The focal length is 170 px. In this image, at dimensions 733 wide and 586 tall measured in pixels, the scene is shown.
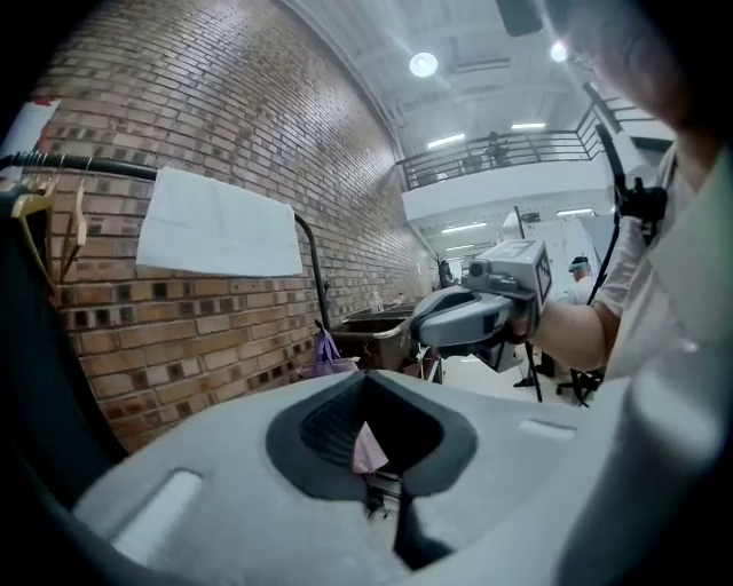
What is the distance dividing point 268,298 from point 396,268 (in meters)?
1.830

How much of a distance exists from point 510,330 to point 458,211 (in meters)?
3.740

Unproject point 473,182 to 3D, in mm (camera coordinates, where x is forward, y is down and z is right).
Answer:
(2676, -2042, 2046)

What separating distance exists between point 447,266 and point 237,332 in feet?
12.848

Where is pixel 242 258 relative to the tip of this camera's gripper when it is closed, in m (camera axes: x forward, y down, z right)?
(0.267, -0.132, -0.319)

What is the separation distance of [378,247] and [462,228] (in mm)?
3668

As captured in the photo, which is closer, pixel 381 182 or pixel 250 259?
pixel 250 259

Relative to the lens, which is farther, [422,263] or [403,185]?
[422,263]

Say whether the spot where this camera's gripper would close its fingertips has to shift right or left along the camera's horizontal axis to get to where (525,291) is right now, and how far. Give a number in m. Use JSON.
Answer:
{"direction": "right", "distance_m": 0.163}

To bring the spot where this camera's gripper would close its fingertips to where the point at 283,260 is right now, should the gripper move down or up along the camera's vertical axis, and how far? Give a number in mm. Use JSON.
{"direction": "up", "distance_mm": 139}

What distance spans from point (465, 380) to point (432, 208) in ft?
9.941

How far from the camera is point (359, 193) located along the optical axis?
1.538 meters

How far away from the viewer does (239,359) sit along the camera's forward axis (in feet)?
1.699

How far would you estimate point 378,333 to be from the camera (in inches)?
26.21

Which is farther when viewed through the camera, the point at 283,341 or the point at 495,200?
the point at 495,200

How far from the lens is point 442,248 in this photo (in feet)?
17.719

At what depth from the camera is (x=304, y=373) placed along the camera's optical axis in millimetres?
663

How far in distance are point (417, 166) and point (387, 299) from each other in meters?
3.282

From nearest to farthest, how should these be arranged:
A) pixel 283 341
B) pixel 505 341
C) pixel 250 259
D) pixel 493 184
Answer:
1. pixel 505 341
2. pixel 250 259
3. pixel 283 341
4. pixel 493 184

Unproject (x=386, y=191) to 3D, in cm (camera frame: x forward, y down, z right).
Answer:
(236.9, -146.0, 30.4)

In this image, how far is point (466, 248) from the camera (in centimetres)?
511.7

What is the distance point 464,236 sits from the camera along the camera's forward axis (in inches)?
182.51

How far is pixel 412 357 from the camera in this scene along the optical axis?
0.782 m

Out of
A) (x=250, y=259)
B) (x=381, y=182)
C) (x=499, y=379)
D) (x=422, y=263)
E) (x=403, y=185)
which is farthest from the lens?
(x=422, y=263)

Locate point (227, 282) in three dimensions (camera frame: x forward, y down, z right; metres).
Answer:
(0.519, -0.026, -0.494)

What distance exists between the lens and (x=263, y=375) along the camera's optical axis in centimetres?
58.6

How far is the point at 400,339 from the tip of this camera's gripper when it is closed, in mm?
649
